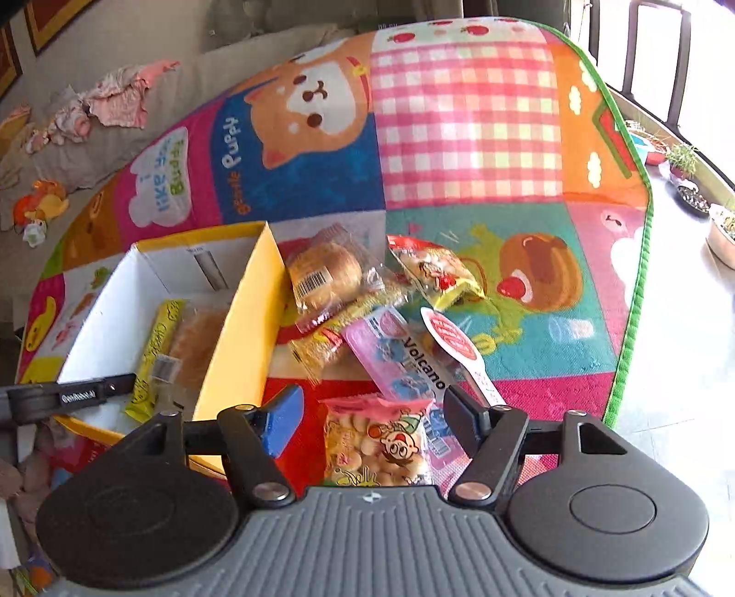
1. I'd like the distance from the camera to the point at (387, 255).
That's 327 mm.
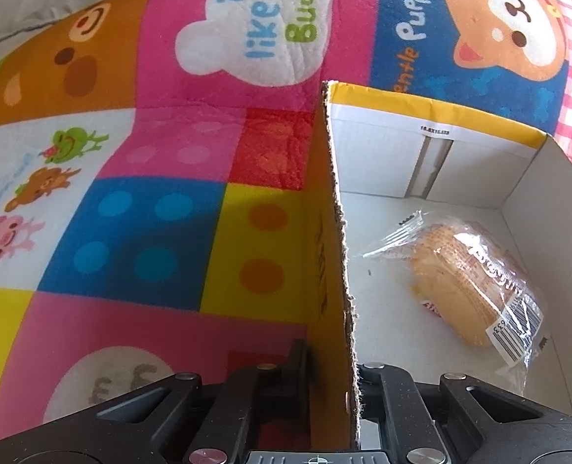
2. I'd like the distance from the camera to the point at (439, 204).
That's 230 mm.
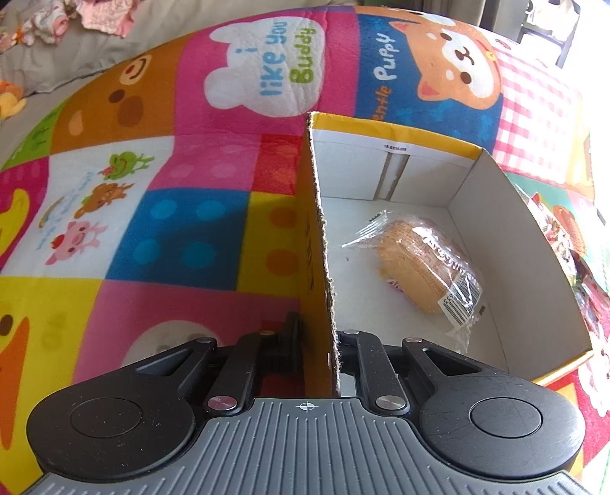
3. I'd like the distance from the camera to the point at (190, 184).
That's 231 mm.
